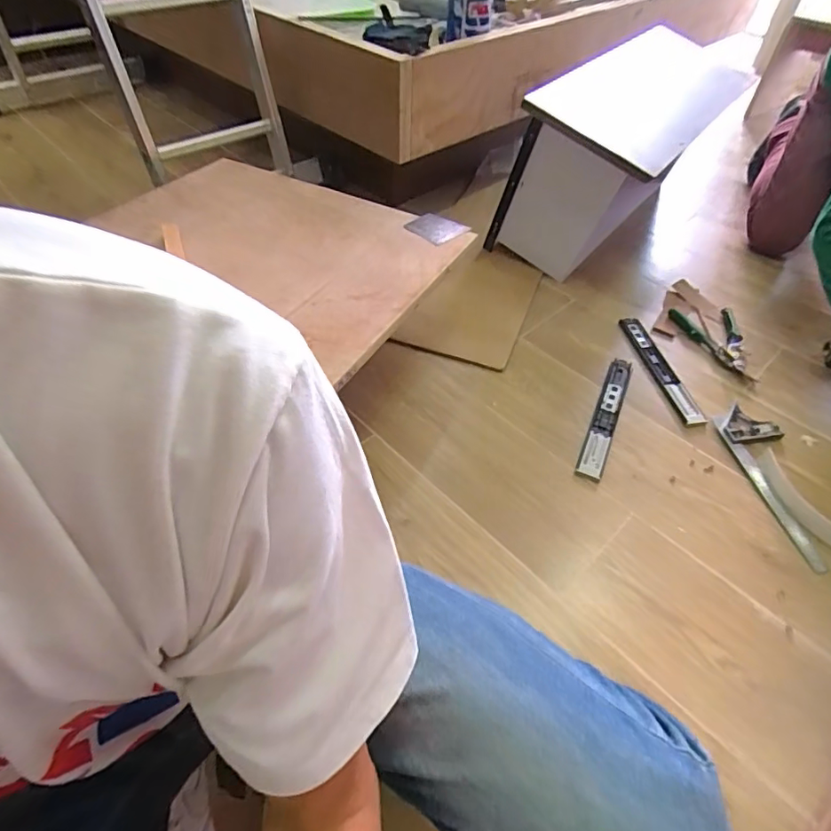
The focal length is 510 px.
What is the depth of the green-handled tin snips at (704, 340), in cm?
109.2
